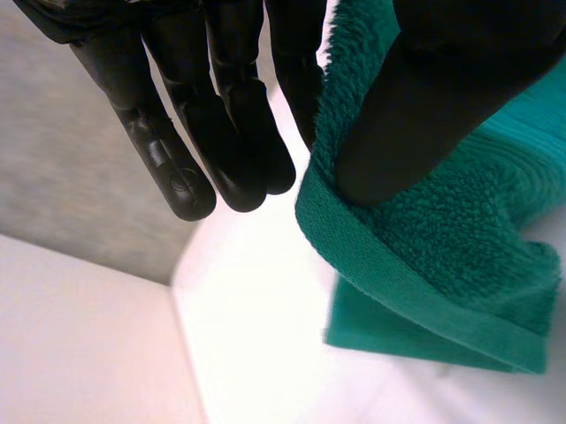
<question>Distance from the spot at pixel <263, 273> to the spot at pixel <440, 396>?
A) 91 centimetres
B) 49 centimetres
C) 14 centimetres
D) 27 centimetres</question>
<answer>D)</answer>
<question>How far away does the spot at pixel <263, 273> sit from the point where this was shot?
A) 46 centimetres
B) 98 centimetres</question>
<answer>A)</answer>
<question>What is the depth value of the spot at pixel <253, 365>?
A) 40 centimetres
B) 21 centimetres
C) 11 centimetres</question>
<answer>A)</answer>
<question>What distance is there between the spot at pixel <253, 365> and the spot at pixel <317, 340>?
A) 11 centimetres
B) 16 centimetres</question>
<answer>A)</answer>
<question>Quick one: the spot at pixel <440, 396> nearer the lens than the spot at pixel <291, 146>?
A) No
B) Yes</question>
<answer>B)</answer>
